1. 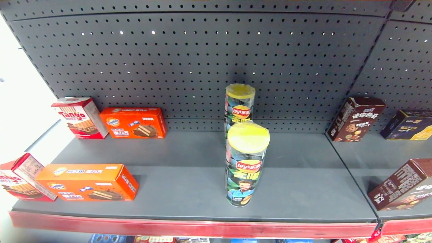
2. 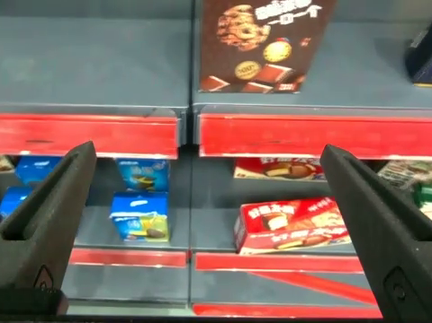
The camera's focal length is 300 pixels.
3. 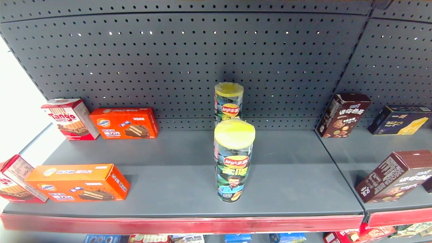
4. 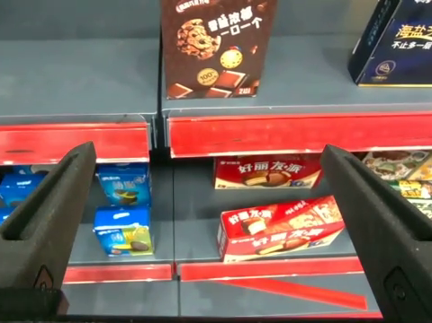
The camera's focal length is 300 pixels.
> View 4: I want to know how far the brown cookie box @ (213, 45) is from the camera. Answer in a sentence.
The range from the camera to the brown cookie box @ (213, 45) is 0.252 meters.
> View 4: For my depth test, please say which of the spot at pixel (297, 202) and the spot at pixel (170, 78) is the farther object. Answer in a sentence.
Ranking the spot at pixel (297, 202) and the spot at pixel (170, 78) by depth, the farther comes out as the spot at pixel (297, 202).
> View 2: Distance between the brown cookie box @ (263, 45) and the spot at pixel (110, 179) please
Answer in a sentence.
The distance from the brown cookie box @ (263, 45) to the spot at pixel (110, 179) is 0.530 meters.
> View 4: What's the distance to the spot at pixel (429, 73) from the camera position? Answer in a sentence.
The distance between the lens and the spot at pixel (429, 73) is 0.315 meters.
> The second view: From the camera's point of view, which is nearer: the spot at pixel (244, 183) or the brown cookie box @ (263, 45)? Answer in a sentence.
Between the spot at pixel (244, 183) and the brown cookie box @ (263, 45), the lens is nearest to the brown cookie box @ (263, 45).
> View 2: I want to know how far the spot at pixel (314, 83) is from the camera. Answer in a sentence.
From the lens, the spot at pixel (314, 83) is about 0.286 meters away.
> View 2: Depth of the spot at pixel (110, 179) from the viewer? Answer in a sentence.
The distance from the camera to the spot at pixel (110, 179) is 0.661 meters.
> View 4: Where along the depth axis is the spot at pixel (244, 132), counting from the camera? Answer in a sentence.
The camera sees the spot at pixel (244, 132) at a depth of 0.297 meters.
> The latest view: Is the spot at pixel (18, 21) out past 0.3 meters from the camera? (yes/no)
Yes.
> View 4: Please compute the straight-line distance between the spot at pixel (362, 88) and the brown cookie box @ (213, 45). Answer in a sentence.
In the real scene, the spot at pixel (362, 88) and the brown cookie box @ (213, 45) are separated by 0.172 meters, point to point.
